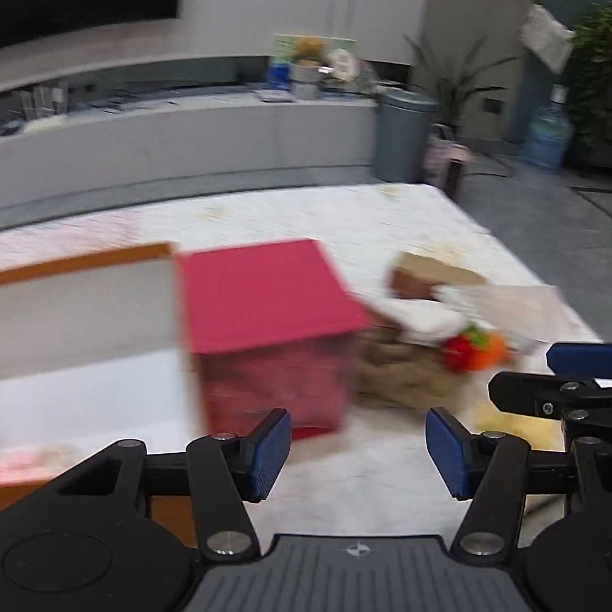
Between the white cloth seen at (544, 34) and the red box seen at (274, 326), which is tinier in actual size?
The red box.
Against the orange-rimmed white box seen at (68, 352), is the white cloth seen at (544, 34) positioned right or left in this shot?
Right.
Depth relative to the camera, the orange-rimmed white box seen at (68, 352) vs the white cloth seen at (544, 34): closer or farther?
Closer.
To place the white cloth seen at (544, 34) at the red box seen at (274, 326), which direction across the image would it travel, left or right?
Left.
